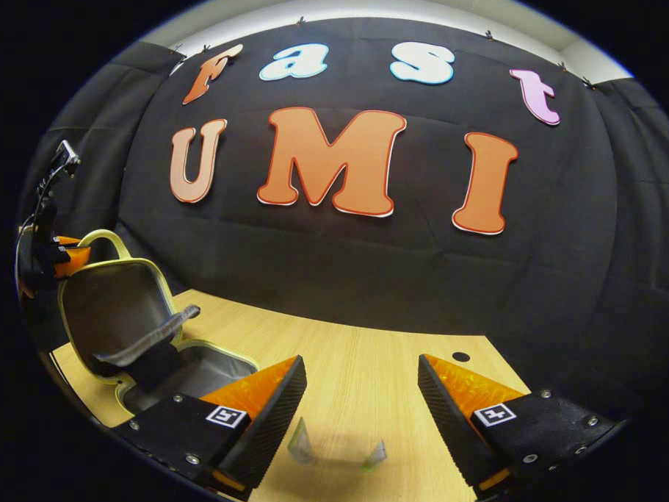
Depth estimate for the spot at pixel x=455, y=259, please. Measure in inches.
22.7
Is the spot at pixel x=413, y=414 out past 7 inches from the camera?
yes
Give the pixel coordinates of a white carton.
no white carton visible
